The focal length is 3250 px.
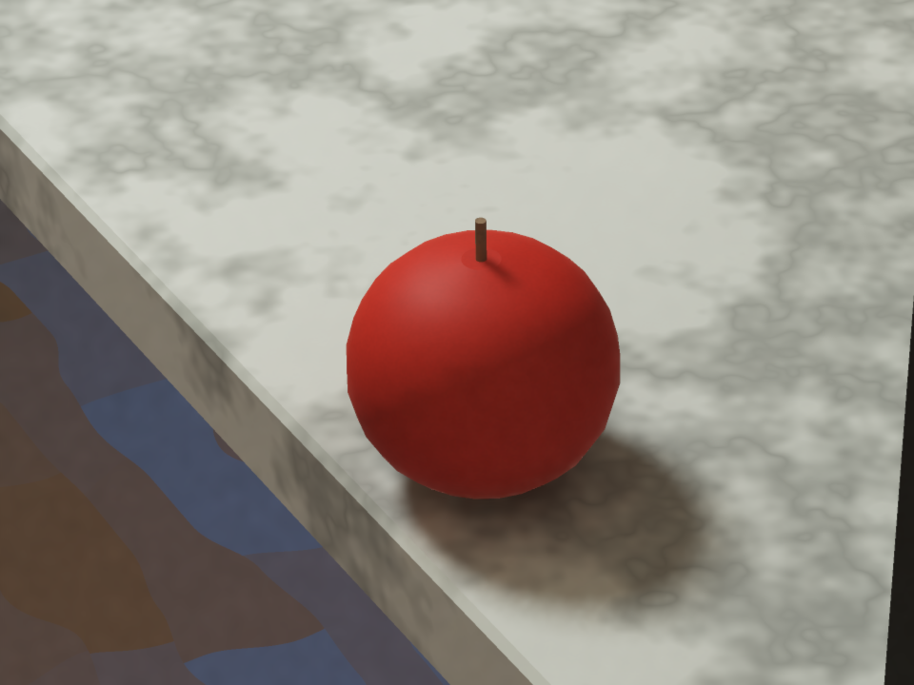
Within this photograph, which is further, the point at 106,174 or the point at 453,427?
the point at 106,174

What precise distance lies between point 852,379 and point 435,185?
0.133m

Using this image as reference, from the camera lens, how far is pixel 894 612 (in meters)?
0.634

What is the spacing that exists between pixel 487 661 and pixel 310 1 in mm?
281

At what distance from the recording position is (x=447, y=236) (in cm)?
73.3

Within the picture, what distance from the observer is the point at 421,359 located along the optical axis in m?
0.708

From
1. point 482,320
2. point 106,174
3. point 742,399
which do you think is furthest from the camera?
point 106,174

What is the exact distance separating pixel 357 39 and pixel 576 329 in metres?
0.222

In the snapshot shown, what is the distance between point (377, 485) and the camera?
74.6 cm

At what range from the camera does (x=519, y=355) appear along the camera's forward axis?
706mm

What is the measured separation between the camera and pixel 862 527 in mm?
731

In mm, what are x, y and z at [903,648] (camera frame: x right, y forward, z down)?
(87, 637, 60)

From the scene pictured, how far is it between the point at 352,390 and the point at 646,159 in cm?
16.1

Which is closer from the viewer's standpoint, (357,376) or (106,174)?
(357,376)

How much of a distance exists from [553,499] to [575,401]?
0.118ft

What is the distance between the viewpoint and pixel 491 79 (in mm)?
893

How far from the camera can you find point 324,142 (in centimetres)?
86.8

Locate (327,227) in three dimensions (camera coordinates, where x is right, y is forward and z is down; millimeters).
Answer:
(-33, 834, -29)

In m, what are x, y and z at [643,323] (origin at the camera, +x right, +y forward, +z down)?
(0.046, 0.797, -0.005)

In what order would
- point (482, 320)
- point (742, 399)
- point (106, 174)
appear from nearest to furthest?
point (482, 320)
point (742, 399)
point (106, 174)

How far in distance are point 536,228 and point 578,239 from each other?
0.038 feet

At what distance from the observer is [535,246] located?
2.387ft
